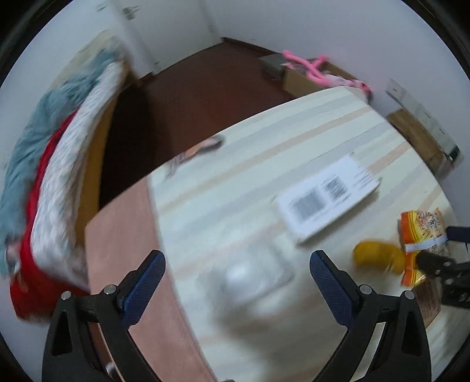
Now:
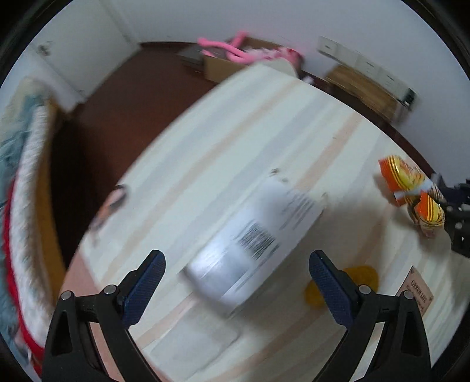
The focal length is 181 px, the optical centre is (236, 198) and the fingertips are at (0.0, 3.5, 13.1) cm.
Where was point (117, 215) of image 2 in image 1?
[204, 157]
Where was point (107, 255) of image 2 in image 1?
[177, 189]
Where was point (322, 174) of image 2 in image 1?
[380, 170]
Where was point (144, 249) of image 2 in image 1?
[223, 190]
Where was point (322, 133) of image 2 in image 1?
[383, 146]
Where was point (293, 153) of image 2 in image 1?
[363, 152]
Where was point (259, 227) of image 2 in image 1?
[339, 180]
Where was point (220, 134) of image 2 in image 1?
[313, 125]
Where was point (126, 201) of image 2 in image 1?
[219, 148]
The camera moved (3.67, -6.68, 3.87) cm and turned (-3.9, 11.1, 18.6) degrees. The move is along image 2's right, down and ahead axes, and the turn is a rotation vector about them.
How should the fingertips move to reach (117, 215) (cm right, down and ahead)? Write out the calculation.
In image 1: (204, 157)
Lens distortion: too large to triangulate
Estimated depth ≈ 17.8 cm
Right of the camera ≈ -14.0 cm
Down from the camera ≈ 2.0 cm
Offset = (right, down, depth) - fingertips = (-14.0, 2.0, 17.8) - (0.0, 3.5, 13.1) = (-14.0, -1.5, 4.7) cm
Would the fingertips close on that exact spot? no
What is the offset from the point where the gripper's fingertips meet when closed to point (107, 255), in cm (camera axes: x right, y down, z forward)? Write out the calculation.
In image 1: (177, 189)
Lens distortion: too large to triangulate
Estimated depth ≈ 16.8 cm
Right of the camera ≈ -15.6 cm
Down from the camera ≈ 6.8 cm
Offset = (right, down, depth) - fingertips = (-15.6, 6.8, 16.8) - (0.0, 3.5, 13.1) = (-15.6, 3.3, 3.7) cm
Would the fingertips close on that exact spot? no
